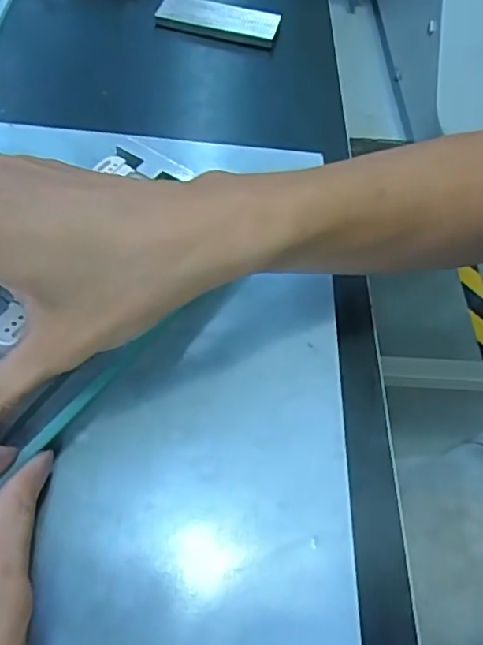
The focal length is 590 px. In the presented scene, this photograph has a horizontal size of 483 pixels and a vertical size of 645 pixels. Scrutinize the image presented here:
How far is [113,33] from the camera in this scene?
1.663 feet

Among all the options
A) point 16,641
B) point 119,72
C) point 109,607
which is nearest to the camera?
point 16,641

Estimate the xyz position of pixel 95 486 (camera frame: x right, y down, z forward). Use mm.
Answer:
(-64, 71, 260)

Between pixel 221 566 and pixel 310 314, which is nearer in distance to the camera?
pixel 221 566

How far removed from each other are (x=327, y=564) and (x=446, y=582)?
0.514 feet

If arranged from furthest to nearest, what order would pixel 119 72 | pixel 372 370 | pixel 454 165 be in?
1. pixel 119 72
2. pixel 372 370
3. pixel 454 165

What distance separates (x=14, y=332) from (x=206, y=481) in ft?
0.347

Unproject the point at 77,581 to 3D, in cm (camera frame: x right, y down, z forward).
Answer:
(-6.5, 10.2, 24.0)

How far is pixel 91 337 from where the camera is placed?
0.727ft

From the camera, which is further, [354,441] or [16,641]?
[354,441]

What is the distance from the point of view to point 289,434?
286 mm

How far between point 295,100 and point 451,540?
0.369 m

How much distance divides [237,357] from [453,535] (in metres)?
0.195

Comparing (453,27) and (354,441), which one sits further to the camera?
(453,27)

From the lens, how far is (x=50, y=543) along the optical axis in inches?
9.72

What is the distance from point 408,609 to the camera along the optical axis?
275 millimetres

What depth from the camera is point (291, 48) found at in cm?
52.3

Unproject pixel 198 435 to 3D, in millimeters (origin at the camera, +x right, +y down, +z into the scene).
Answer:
(-20, 52, 279)

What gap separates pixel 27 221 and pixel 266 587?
0.174 m

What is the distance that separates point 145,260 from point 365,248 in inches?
4.34

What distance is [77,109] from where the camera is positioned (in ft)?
1.479

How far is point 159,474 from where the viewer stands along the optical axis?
266mm

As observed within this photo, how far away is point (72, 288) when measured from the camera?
0.213 meters
